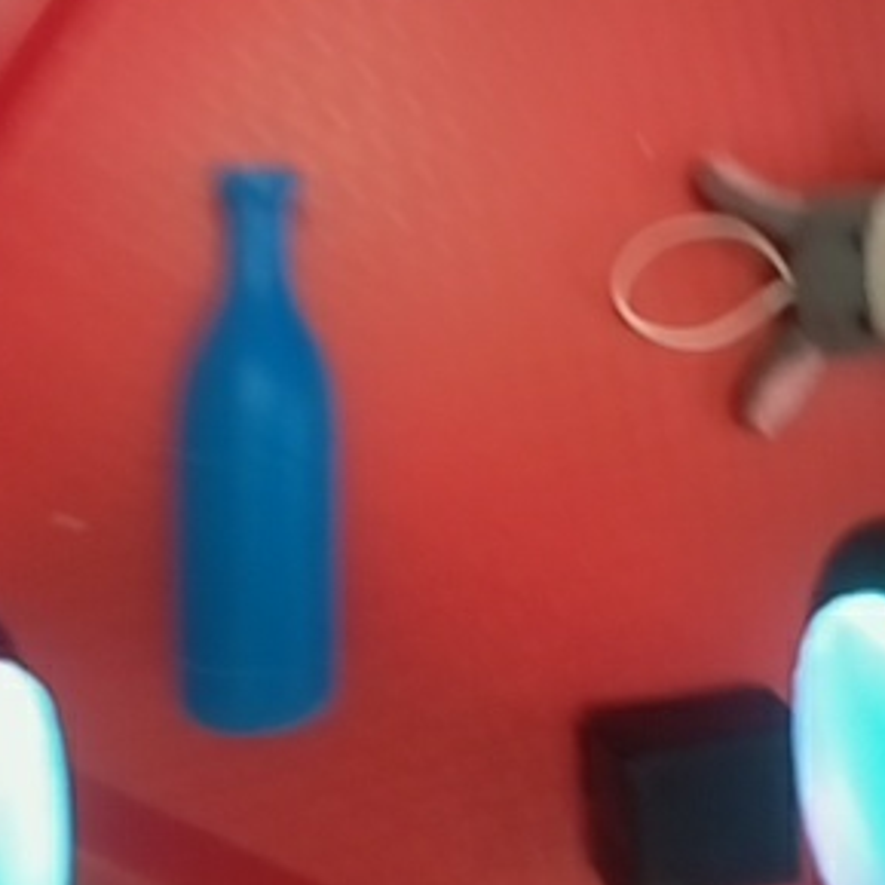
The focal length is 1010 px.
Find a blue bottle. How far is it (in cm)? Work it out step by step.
Position in the image: (261, 463)
Edge pixels: (257, 166), (257, 733)
Size in pixels = 733 − 166 = 567 px
Physical size ≈ 10.8 cm
Distance from the camera = focal length × physical size / size in pixels = 1010 × 10.8 / 567 = 19.2 cm
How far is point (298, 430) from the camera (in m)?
0.191
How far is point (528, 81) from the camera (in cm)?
22.5
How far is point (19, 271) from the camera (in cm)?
20.4
